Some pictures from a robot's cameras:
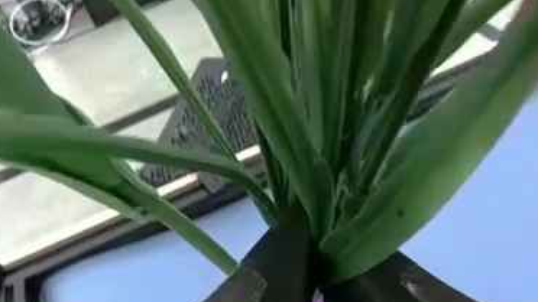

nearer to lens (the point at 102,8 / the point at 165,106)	point at 165,106
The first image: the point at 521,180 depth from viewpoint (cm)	32
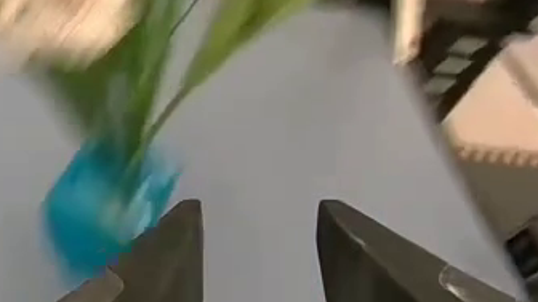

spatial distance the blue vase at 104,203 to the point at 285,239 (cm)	19
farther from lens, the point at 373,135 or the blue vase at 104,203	point at 373,135
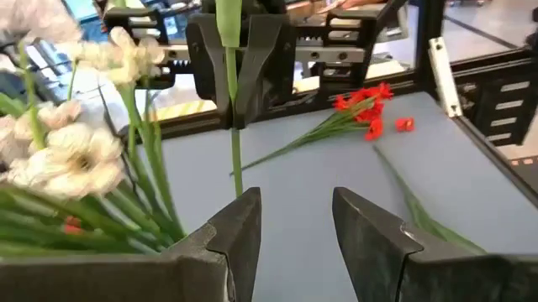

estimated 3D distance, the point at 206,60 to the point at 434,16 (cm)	49
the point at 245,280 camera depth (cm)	8
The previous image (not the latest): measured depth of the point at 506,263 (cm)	51
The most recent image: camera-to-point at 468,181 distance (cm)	36
